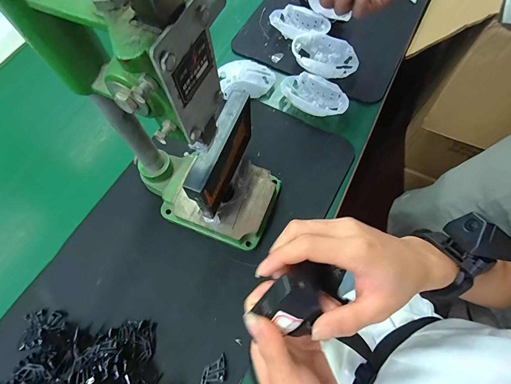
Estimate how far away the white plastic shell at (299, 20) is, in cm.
54.1
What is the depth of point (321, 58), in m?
0.486
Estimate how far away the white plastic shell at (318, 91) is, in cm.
48.3
